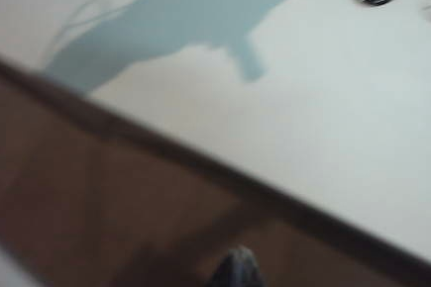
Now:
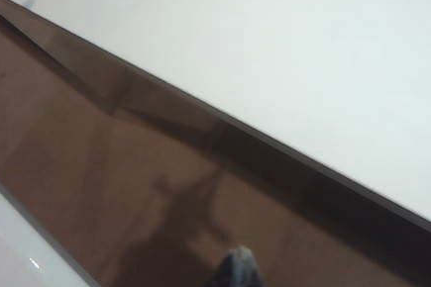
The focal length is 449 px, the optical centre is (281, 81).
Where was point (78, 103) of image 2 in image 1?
[70, 132]
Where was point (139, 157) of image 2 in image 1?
[135, 182]
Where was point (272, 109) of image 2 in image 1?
[250, 155]
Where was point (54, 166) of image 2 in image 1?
[52, 198]
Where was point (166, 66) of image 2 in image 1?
[145, 117]
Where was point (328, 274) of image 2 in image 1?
[331, 284]
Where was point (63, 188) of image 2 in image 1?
[62, 219]
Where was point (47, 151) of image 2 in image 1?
[42, 183]
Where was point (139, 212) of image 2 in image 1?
[139, 237]
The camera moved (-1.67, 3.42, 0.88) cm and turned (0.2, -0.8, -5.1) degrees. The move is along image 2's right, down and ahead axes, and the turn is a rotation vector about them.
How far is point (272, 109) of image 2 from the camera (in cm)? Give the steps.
Match in image 1: (250, 155)
Lens distortion: small
Without the rotation = (250, 155) rotated by (-0.2, 0.8, 5.1) degrees = (250, 154)
Disparity in y = 154 - 109 = 45 px
Pixels from centre = 154 - 81 = 73 px
Depth = (focal length × move down - pixels from centre × move ahead) / disparity = (449 × 3.42 - 73 × 0.88) / 45 = (1535.58 - 64.24) / 45 = 1471.34 / 45 = 32.7 cm
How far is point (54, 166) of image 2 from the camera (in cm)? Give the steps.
Match in image 1: (52, 198)
Lens distortion: small
Without the rotation = (52, 198) rotated by (-0.2, 0.8, 5.1) degrees = (50, 178)
Disparity in y = 178 - 166 = 12 px
Pixels from centre = 178 - 81 = 97 px
Depth = (focal length × move down - pixels from centre × move ahead) / disparity = (449 × 3.42 - 97 × 0.88) / 12 = (1535.58 - 85.36) / 12 = 1450.22 / 12 = 120.9 cm
